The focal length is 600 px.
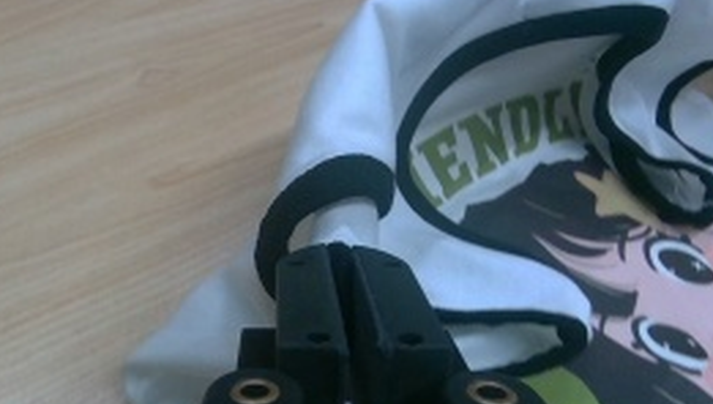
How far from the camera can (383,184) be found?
0.15 metres

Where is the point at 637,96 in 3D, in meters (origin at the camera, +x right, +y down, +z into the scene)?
(0.117, -0.043, 0.270)

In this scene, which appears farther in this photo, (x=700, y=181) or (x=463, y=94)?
(x=700, y=181)

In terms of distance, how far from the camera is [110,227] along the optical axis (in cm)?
18.6

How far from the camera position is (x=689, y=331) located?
8.23 inches

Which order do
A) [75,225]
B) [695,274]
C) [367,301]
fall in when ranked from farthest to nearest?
[695,274] → [75,225] → [367,301]

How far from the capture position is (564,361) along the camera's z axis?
186mm

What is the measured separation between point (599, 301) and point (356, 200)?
0.358 ft

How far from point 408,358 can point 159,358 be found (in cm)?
9.4

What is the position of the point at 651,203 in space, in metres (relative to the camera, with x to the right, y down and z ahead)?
(0.118, 0.001, 0.257)

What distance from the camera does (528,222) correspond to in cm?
23.1

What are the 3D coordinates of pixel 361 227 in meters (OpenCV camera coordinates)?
(0.001, 0.006, 0.141)

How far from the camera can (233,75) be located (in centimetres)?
26.6

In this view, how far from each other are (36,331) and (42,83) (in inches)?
4.84

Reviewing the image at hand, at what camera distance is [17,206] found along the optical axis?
0.18 metres

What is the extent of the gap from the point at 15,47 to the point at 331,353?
0.791 feet

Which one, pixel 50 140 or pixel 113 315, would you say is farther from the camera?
pixel 50 140

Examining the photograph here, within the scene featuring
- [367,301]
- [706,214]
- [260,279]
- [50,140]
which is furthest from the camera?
[706,214]

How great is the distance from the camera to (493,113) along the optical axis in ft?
0.82

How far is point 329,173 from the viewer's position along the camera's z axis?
0.15 m

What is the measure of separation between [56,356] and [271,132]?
12.5 cm

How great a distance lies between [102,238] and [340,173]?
87 millimetres
